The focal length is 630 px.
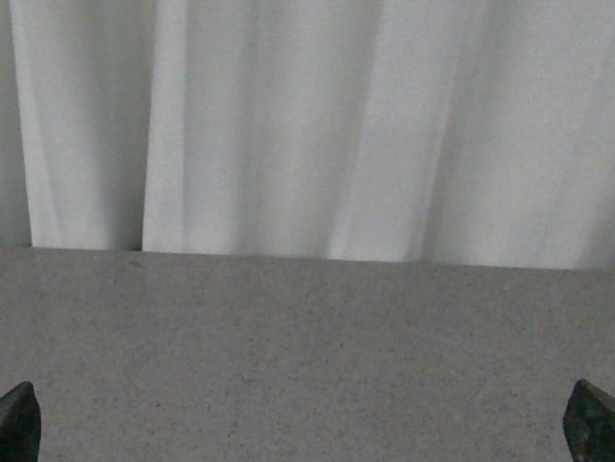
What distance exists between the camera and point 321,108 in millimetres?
648

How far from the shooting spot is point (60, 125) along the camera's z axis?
0.612 m

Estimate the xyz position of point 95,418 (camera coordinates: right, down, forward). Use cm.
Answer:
(-16.1, 14.3, 45.9)

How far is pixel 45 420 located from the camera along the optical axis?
45.2 centimetres

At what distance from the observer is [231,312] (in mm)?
606

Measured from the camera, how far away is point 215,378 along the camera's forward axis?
1.689ft

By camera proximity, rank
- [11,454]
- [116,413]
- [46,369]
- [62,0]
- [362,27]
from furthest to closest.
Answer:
[362,27]
[62,0]
[46,369]
[116,413]
[11,454]

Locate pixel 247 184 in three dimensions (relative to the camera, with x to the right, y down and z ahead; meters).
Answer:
(-0.065, -0.050, 0.680)

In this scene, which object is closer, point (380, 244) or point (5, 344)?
point (5, 344)

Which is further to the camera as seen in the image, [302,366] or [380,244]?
[380,244]

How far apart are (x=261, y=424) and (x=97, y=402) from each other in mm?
131

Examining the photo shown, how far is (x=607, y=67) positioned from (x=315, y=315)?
1.145 ft

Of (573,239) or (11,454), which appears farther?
(573,239)

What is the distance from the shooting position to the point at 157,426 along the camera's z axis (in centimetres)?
45.9

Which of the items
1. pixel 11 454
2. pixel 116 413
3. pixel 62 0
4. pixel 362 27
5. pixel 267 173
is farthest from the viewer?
pixel 267 173

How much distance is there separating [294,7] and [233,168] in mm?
168

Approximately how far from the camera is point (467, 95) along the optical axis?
0.638 metres

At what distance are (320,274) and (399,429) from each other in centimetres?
23.8

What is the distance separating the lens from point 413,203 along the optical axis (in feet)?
2.257

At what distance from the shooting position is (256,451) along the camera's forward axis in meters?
0.446

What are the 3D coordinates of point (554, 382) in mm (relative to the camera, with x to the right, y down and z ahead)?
(208, 129, 551)

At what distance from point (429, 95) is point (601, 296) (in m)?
0.282

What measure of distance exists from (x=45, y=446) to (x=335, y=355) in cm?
25.4
